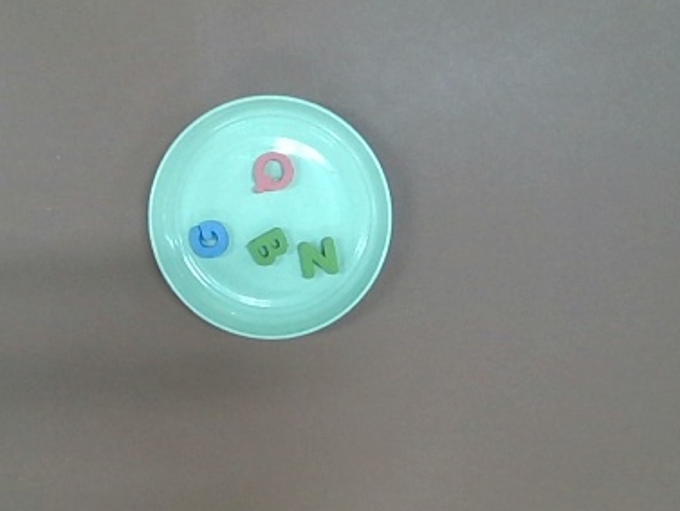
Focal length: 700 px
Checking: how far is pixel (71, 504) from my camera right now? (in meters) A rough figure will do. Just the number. 0.62
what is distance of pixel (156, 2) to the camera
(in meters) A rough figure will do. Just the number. 0.56
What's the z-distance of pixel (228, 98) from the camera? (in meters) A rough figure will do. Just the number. 0.58
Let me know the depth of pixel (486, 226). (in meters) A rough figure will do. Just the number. 0.60
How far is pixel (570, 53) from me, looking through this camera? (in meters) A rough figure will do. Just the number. 0.58
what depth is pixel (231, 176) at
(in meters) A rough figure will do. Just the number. 0.58
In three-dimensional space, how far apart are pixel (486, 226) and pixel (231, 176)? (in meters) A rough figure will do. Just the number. 0.22
